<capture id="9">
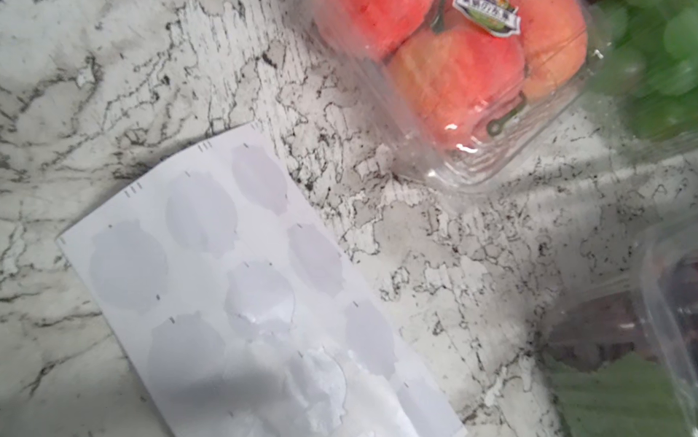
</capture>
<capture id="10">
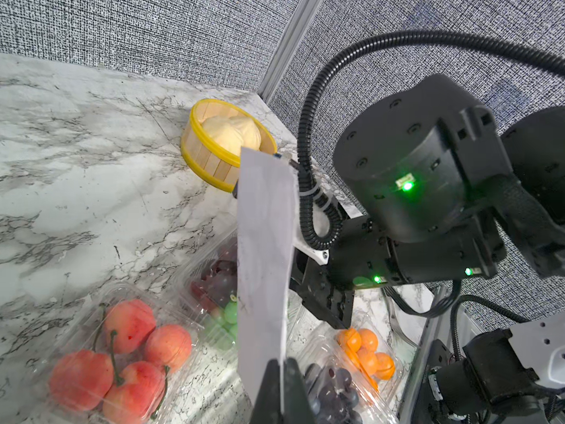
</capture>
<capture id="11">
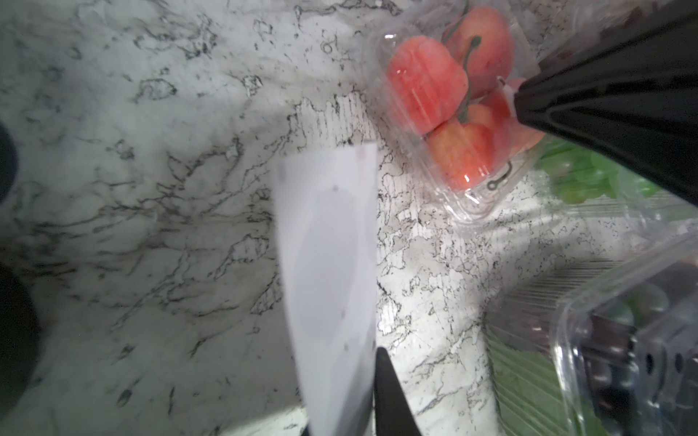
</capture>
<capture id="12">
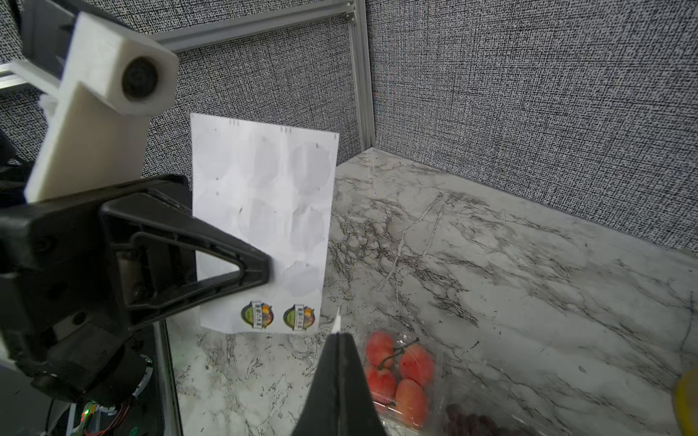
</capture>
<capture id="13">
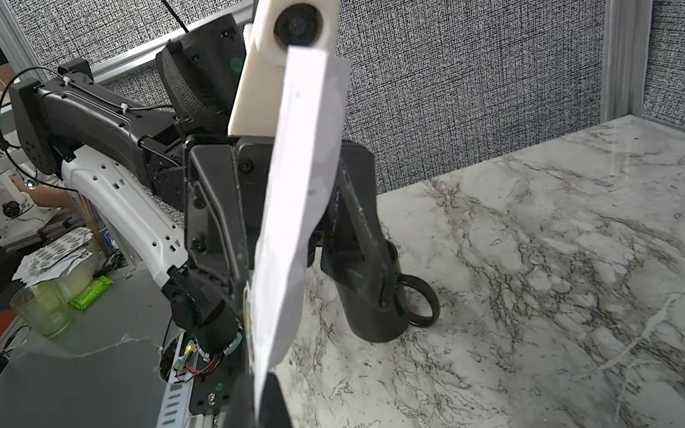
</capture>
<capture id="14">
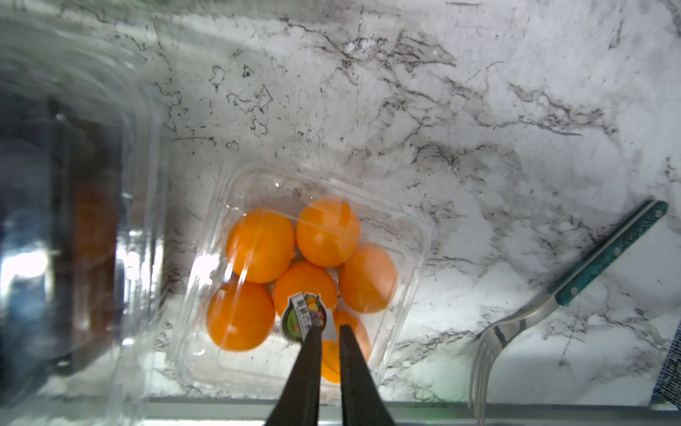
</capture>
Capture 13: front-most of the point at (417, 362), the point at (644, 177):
the point at (417, 362)
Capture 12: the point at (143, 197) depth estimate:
12.7 centimeters
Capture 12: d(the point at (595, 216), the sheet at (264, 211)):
63.1 centimeters
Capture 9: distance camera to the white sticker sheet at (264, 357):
13.6 centimeters
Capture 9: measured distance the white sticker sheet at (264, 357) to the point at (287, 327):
1.1 centimeters
